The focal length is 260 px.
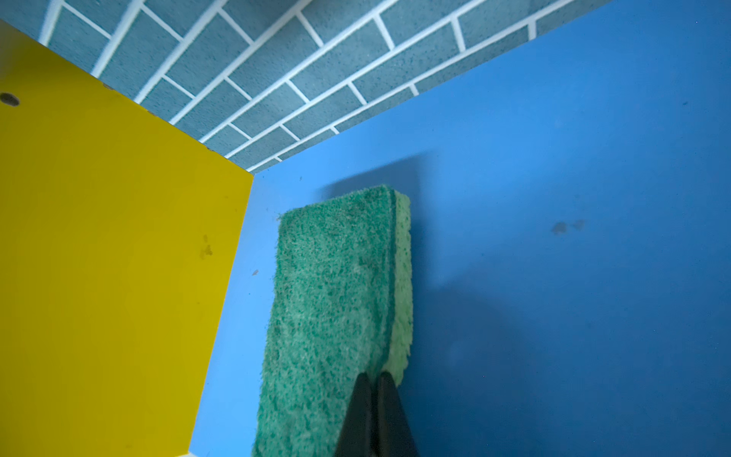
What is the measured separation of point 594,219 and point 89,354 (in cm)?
24.4

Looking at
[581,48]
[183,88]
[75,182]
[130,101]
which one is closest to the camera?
[581,48]

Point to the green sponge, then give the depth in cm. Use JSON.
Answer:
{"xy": [328, 316], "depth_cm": 10.8}

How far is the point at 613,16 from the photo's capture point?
112 mm

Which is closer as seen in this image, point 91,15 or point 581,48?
point 581,48

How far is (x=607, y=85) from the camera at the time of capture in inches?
4.08

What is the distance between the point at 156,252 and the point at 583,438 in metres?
0.230

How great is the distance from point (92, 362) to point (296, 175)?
15.6 cm

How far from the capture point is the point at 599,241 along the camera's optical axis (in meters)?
0.089

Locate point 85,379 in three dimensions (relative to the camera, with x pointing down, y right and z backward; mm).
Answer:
(69, -151, -135)

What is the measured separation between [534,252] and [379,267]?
2.33 inches

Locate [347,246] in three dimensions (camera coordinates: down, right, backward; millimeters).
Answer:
(4, -11, -115)

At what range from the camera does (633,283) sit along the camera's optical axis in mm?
80

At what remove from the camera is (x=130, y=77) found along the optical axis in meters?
0.318

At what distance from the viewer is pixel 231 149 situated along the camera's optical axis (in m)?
0.428

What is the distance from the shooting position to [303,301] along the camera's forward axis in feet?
0.392

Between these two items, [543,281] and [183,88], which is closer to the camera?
[543,281]

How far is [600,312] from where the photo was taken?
82 millimetres
